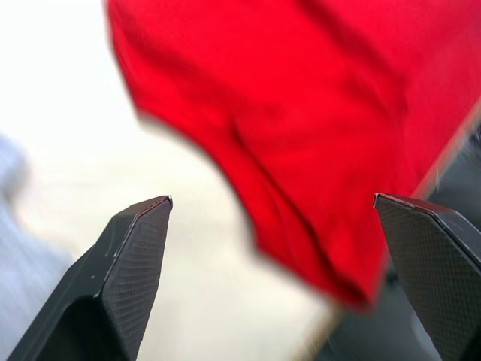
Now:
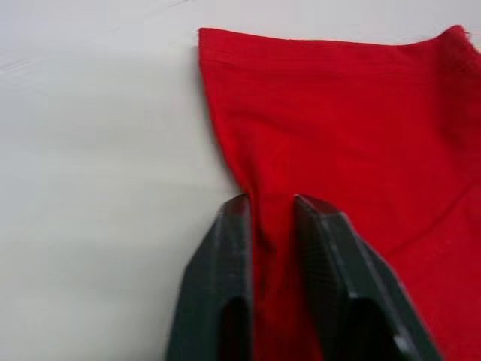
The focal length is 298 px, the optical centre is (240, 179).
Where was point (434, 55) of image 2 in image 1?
out of view
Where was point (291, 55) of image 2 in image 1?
out of view
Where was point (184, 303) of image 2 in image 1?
on the gripper
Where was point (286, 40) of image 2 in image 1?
out of view
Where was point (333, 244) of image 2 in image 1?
on the gripper
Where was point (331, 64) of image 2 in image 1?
out of view
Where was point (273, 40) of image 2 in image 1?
out of view
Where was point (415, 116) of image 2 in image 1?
out of view
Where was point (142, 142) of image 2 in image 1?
out of view
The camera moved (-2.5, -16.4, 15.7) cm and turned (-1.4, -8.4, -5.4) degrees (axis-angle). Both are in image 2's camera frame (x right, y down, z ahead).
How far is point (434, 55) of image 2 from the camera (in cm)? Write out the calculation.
Same point in image 1: out of view, so can't triangulate
Depth by eye ≈ 13.4 cm
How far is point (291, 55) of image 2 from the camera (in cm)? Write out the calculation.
Same point in image 1: out of view, so can't triangulate
Depth by eye ≈ 12.8 cm
